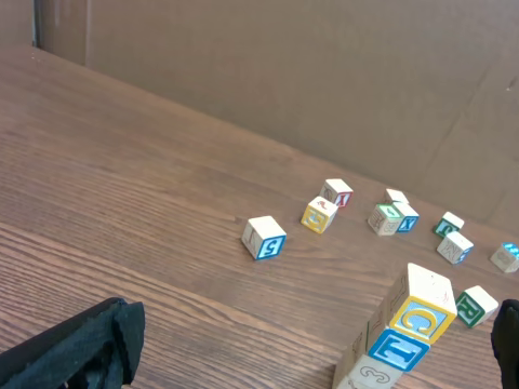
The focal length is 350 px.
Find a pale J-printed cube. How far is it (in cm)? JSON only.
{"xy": [264, 237], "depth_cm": 33.9}
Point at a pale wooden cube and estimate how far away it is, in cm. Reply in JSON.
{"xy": [456, 246], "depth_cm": 47.1}
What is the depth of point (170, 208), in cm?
37.2
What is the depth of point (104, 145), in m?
0.427
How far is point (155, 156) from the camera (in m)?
0.446
